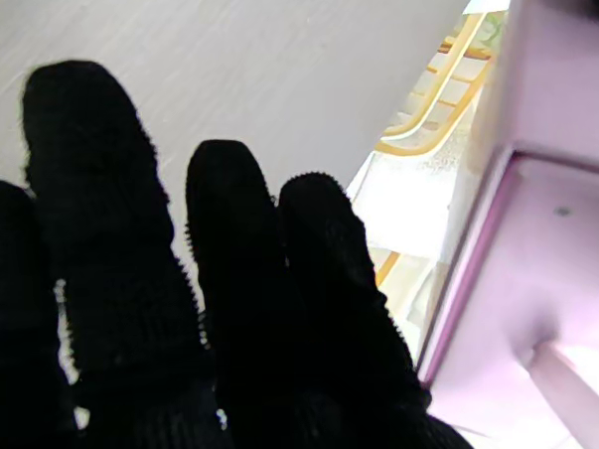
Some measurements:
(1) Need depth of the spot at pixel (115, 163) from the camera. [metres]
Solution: approx. 0.079 m
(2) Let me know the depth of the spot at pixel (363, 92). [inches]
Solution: approx. 21.0 in
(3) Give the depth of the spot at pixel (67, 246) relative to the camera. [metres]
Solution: approx. 0.077 m
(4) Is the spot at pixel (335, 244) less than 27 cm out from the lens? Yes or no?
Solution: yes
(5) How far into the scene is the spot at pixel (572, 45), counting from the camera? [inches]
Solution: approx. 3.3 in
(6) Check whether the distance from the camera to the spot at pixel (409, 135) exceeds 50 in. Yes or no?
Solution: no
